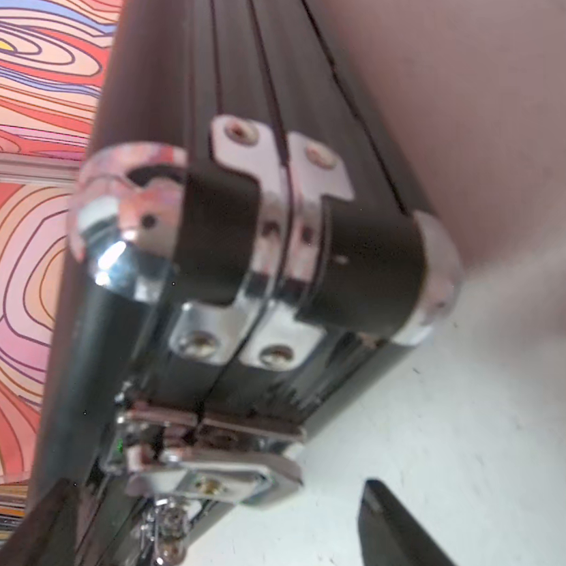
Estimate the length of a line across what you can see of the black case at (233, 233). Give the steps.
Physical size ~ 6.7 cm
Endpoints: (75, 193), (456, 291)
Size in the image = sqrt((456 - 75)**2 + (291 - 193)**2) = 393 px
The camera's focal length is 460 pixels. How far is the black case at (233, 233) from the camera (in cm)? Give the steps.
Depth = focal length * physical size / size in the image = 460 * 6.7 / 393 = 7.8 cm
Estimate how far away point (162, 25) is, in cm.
10.7
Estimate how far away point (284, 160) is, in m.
0.084
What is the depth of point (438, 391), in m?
0.135
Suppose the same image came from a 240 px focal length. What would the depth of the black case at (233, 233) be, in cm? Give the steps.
Depth = focal length * physical size / size in the image = 240 * 6.7 / 393 = 4.1 cm
